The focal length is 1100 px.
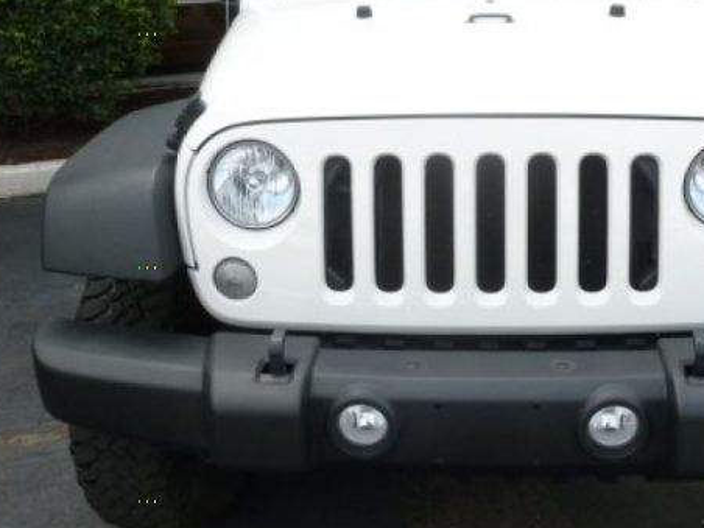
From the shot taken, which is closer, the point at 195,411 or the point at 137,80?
the point at 195,411

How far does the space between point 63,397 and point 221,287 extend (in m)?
0.41

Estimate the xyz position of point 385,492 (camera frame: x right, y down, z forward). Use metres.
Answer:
(0.10, 0.65, 3.20)

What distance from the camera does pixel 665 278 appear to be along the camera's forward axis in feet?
7.29

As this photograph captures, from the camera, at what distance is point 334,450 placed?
7.34ft

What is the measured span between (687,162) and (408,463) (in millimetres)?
827

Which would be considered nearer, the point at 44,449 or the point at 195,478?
the point at 195,478

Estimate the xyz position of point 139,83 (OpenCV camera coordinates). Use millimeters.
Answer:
(-1452, -1242, 7609)

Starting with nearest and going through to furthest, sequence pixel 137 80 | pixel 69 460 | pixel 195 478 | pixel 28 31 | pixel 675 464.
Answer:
pixel 675 464 → pixel 195 478 → pixel 69 460 → pixel 28 31 → pixel 137 80

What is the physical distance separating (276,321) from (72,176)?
0.59 m

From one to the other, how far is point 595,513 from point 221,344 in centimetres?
131

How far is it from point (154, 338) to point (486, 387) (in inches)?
29.0

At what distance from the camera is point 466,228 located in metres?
2.22

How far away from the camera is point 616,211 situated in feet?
7.16

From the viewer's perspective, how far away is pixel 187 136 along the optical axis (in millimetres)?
2389

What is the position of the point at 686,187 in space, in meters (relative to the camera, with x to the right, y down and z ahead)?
(0.68, -0.15, 2.18)

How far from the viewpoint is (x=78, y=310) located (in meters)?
2.68

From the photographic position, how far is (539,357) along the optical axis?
2231mm

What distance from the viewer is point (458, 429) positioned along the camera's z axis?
2166mm

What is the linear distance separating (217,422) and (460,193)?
0.67 m

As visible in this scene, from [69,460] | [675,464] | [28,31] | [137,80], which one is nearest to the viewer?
[675,464]

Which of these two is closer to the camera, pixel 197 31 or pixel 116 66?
pixel 116 66

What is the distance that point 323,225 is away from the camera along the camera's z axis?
2.28 meters
